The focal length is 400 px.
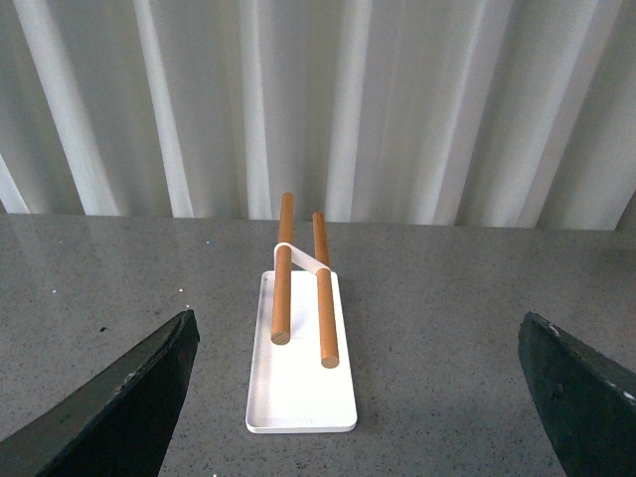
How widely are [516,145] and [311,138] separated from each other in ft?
1.154

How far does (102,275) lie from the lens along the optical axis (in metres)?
0.573

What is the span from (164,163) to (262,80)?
0.740ft

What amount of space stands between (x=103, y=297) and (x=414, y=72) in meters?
0.561

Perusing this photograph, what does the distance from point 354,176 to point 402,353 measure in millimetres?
329

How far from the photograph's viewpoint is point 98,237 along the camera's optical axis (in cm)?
66.6

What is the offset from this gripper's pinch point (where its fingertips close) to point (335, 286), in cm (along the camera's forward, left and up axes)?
(46.7, -1.6, -3.8)

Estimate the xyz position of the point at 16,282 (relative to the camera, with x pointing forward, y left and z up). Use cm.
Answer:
(55.5, 42.5, -5.3)

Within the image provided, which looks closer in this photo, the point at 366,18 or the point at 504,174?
the point at 366,18

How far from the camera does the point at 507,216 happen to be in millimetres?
750

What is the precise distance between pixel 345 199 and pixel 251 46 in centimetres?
29.2

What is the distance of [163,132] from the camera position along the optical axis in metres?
0.632

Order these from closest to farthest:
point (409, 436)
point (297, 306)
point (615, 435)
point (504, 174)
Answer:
point (615, 435) < point (409, 436) < point (297, 306) < point (504, 174)

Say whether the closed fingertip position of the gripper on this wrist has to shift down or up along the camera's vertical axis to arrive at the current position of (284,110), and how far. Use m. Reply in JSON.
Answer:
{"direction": "up", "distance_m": 0.232}

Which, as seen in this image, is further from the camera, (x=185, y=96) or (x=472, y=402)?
(x=185, y=96)

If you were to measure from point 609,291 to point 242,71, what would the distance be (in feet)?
2.104

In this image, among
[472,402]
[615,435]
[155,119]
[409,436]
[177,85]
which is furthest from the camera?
[155,119]

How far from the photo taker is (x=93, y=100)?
618 millimetres

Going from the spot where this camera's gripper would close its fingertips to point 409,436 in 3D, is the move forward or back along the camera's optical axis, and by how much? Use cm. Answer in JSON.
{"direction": "forward", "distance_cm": 27.2}

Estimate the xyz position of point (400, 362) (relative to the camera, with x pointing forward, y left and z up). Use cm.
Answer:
(45.4, -9.5, -13.4)

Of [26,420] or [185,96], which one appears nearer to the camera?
[26,420]

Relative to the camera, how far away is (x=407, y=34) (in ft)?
1.886

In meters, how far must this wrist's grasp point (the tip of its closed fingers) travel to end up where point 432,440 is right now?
0.330

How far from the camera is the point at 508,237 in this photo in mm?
723

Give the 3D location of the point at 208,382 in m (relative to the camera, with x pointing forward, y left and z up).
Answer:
(0.421, 0.117, -0.146)

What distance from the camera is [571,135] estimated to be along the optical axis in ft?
2.258

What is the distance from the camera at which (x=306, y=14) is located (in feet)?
1.825
